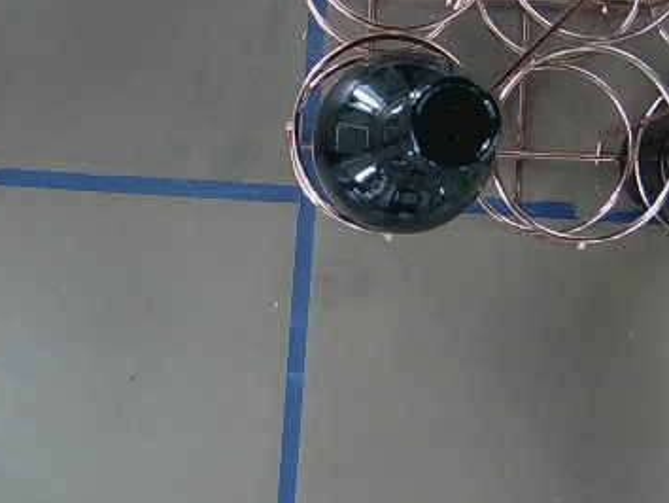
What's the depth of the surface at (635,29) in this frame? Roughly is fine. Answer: 0.49 metres
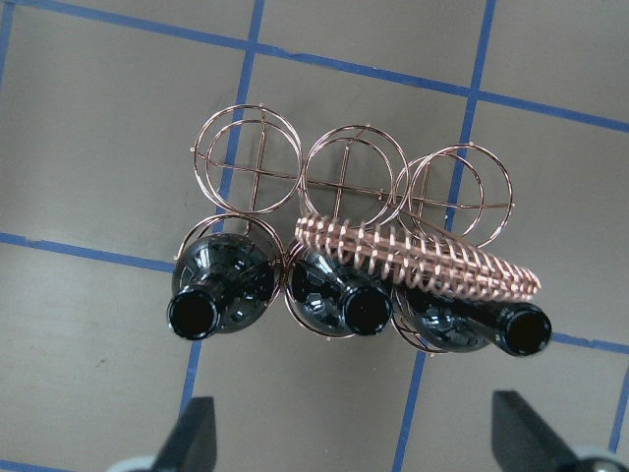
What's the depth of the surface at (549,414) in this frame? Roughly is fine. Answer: 0.50 metres
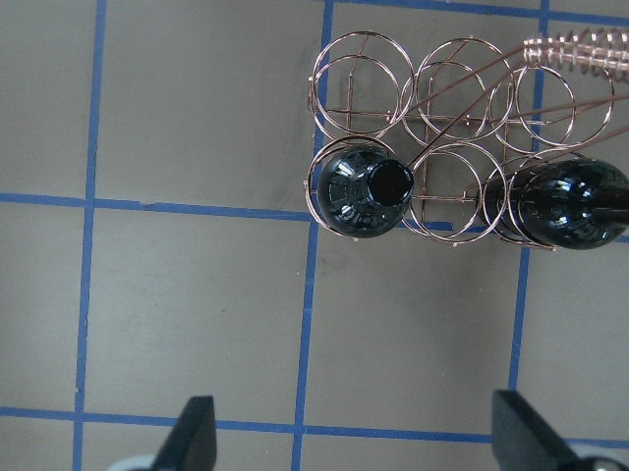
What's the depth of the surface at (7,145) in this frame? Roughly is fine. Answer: 0.48 metres
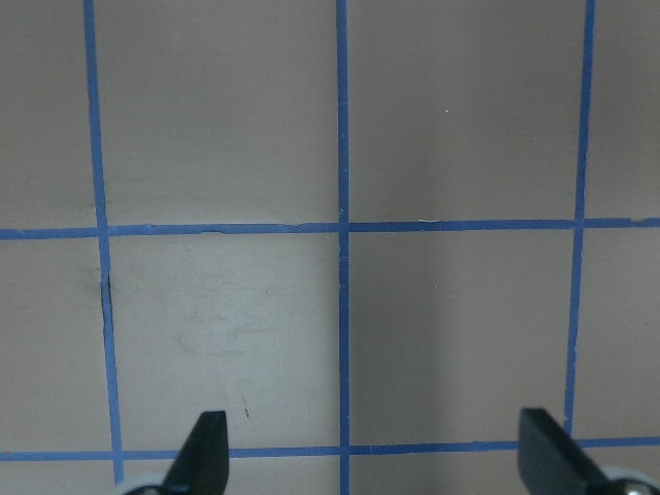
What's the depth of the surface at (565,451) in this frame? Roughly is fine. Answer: 0.12 metres
